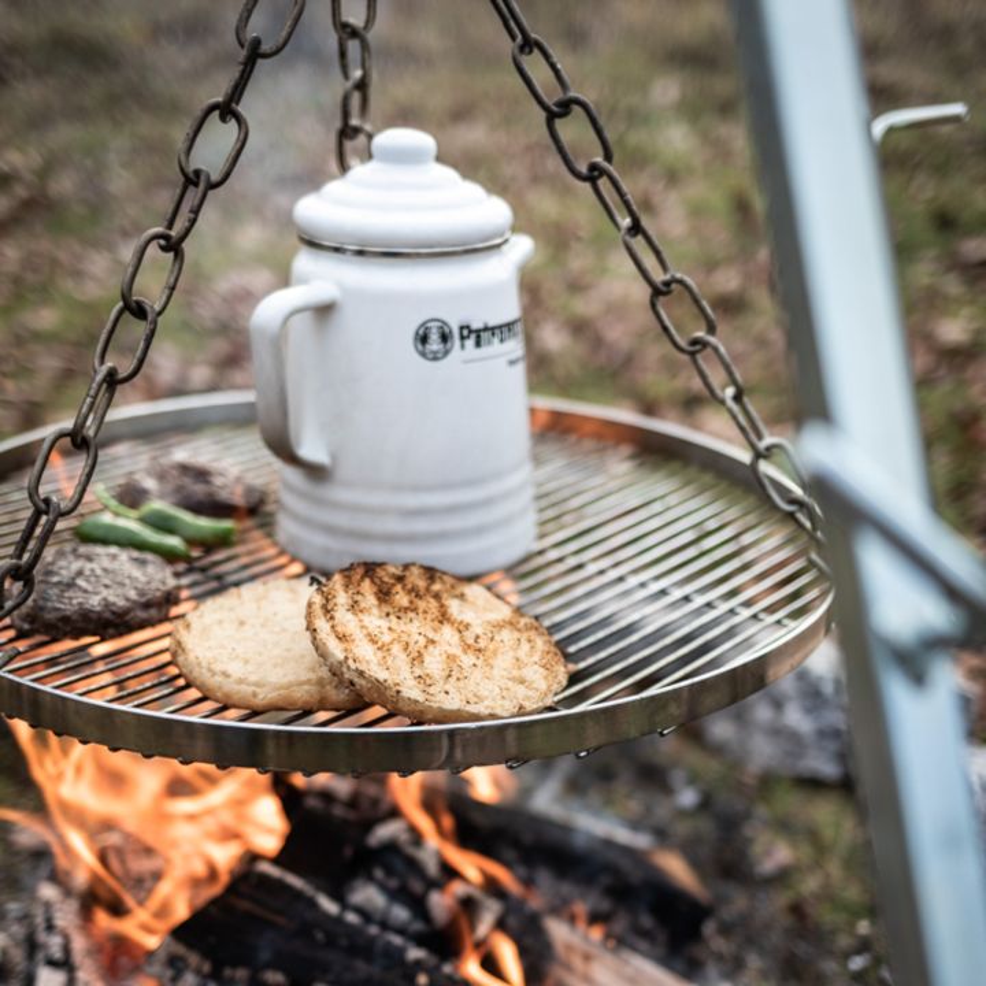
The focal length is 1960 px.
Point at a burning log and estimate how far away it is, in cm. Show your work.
Position in the image: (589, 875)
Opposite edges: (449, 801), (699, 930)
Span in the image = sqrt((699 - 449)^2 + (930 - 801)^2) = 281 px
True span ≈ 18.0 cm
Distance from the camera = focal length * true span / span in the image = 1960 * 18.0 / 281 = 125.6 cm
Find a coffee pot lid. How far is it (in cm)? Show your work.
Position in the image: (401, 204)
Opposite edges: (297, 201), (508, 207)
Span in the image = sqrt((508 - 297)^2 + (207 - 201)^2) = 211 px
True span ≈ 10.4 cm
Distance from the camera = focal length * true span / span in the image = 1960 * 10.4 / 211 = 96.6 cm
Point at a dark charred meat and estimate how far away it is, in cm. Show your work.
Position in the image: (97, 592)
Opposite edges: (14, 612), (175, 581)
Span in the image = sqrt((175 - 14)^2 + (612 - 581)^2) = 164 px
True span ≈ 8.1 cm
Distance from the camera = focal length * true span / span in the image = 1960 * 8.1 / 164 = 96.8 cm
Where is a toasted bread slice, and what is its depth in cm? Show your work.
Position in the image: (433, 645)
Opposite edges: (310, 607), (562, 684)
Span in the image = sqrt((562 - 310)^2 + (684 - 607)^2) = 264 px
True span ≈ 12.2 cm
Distance from the camera = focal length * true span / span in the image = 1960 * 12.2 / 264 = 90.6 cm
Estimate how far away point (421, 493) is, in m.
0.99
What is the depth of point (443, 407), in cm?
97.6
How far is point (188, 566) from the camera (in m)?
1.05
